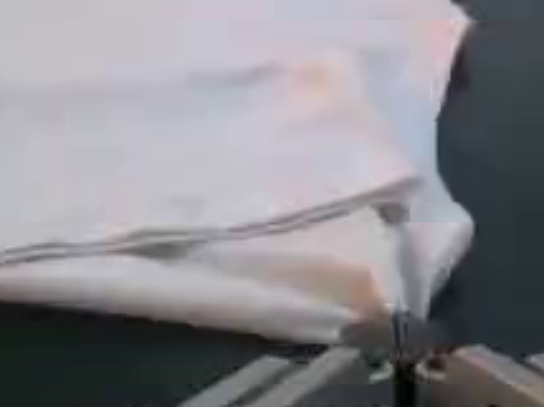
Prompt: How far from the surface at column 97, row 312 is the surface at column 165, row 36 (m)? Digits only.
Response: 0.174

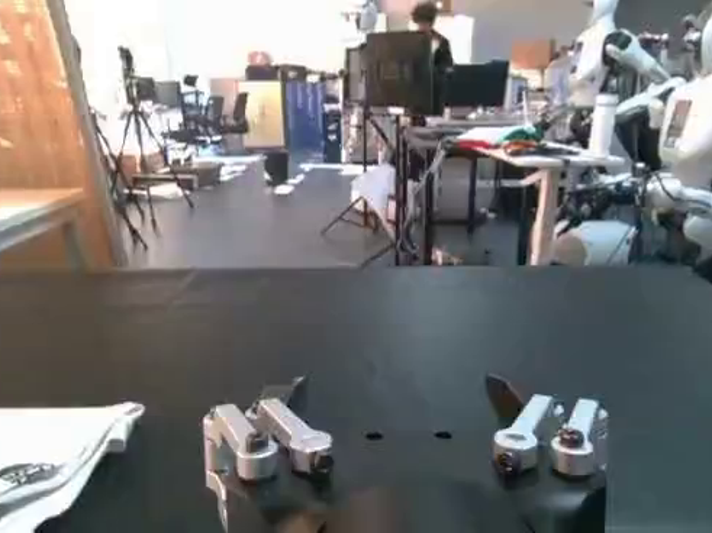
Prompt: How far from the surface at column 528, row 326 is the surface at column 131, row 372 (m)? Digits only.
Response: 0.391

